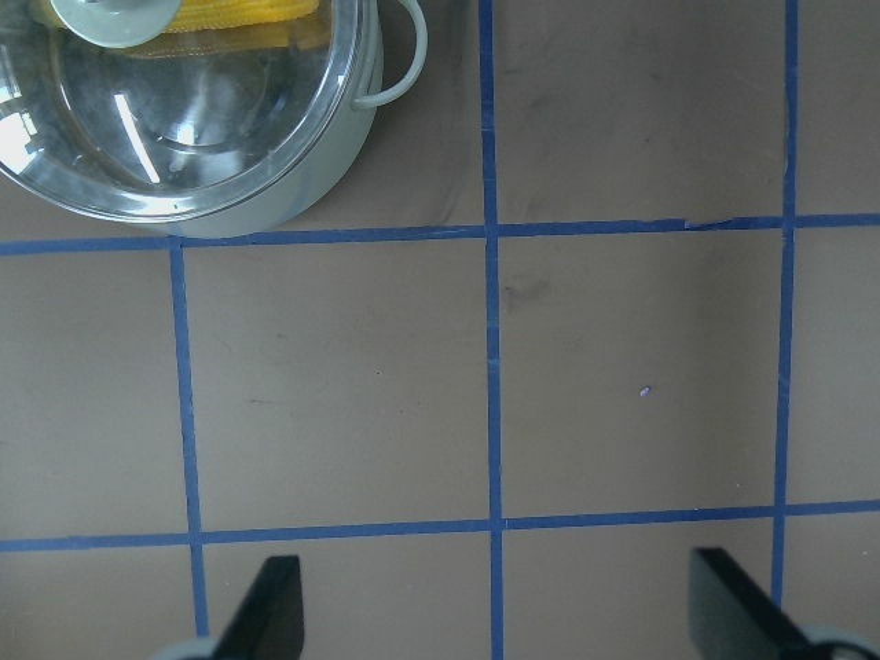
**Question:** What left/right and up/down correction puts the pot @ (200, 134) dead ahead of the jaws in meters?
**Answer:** left: 0.178; up: 0.166

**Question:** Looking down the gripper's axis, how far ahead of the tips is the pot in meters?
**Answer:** 0.288

